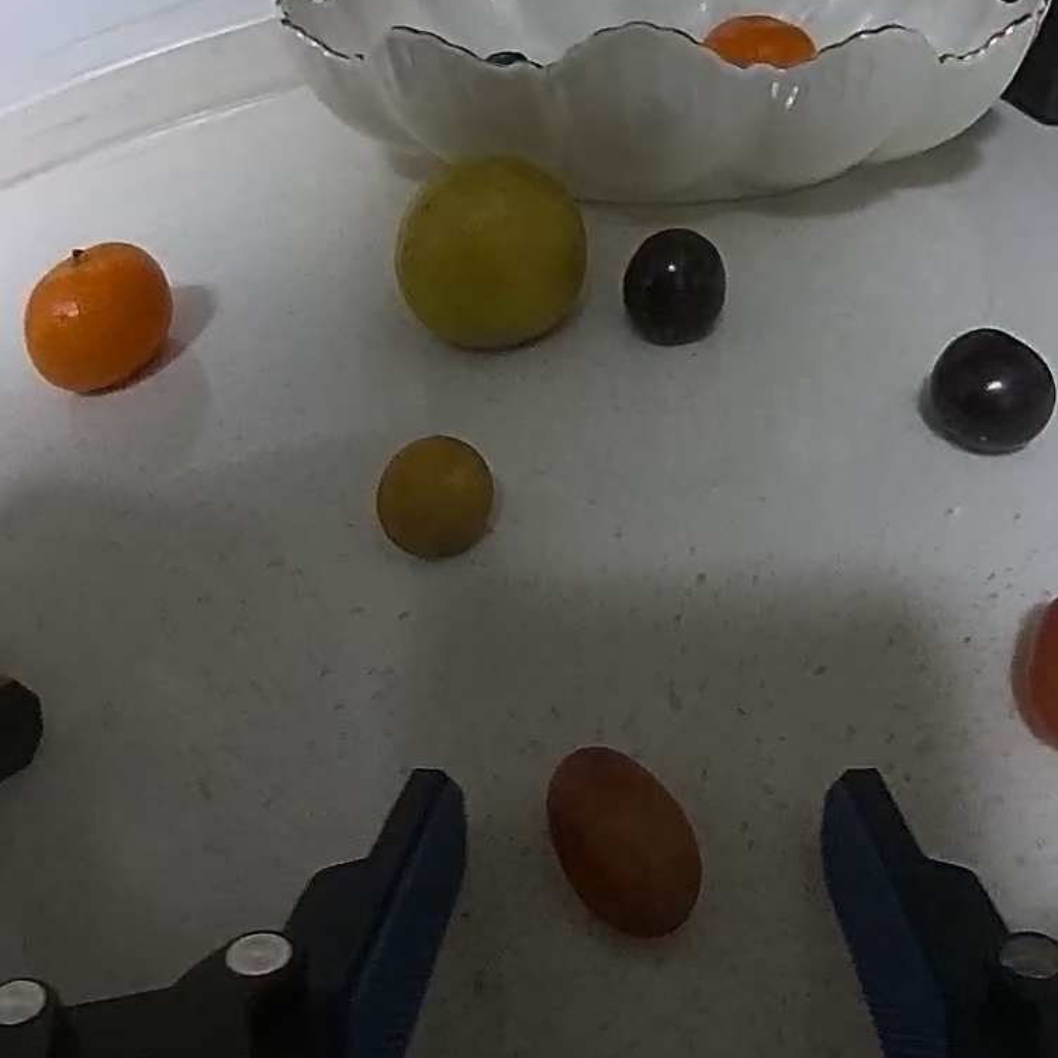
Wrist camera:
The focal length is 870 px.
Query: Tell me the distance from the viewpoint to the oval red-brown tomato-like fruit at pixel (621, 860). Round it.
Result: I'd say 11 cm.
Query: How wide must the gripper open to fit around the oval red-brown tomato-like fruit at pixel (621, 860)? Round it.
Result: 2 cm or so.
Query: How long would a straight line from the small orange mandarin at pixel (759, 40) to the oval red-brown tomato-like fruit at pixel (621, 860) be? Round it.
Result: ~28 cm
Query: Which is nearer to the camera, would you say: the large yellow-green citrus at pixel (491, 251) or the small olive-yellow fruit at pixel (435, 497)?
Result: It's the small olive-yellow fruit.
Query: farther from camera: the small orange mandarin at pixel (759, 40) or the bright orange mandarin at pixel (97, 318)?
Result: The more distant is the small orange mandarin.
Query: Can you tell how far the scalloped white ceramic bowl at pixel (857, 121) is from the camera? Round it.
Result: Estimated at 21 cm.
